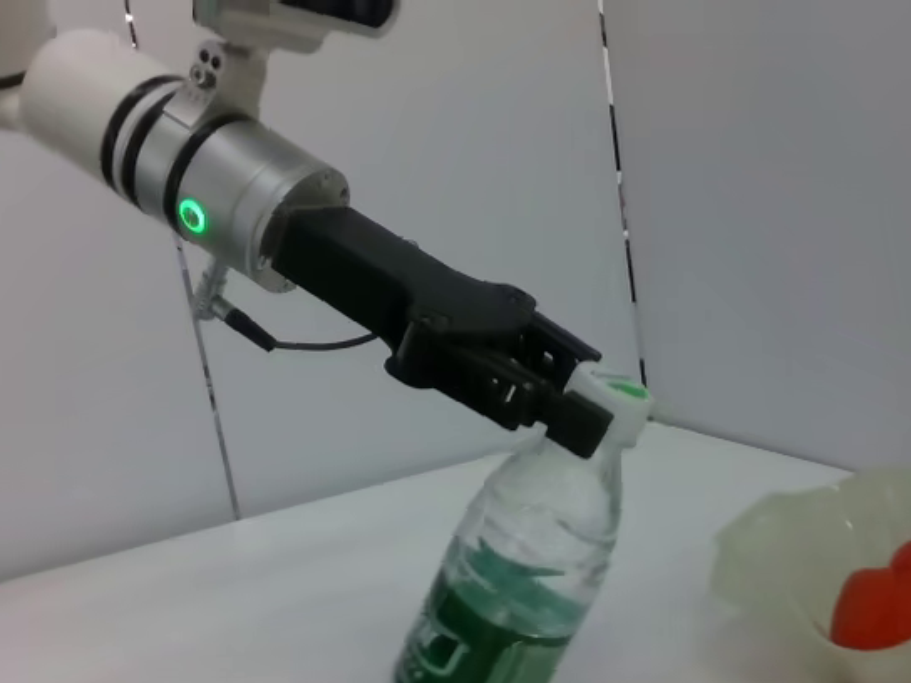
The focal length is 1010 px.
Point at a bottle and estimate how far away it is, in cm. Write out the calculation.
Pixel: (526, 561)
Opposite edges: (450, 548), (587, 611)
Apparent size = √((587 - 450)² + (611 - 548)²) = 151 px
Actual size ≈ 5.6 cm
Distance = focal length × actual size / apparent size = 1010 × 5.6 / 151 = 37.5 cm
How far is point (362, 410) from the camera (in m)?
0.89
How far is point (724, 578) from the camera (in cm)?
48.9
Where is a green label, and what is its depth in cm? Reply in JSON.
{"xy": [474, 677], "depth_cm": 37.4}
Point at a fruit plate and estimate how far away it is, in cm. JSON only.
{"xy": [787, 559], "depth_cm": 50.8}
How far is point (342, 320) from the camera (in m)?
0.87
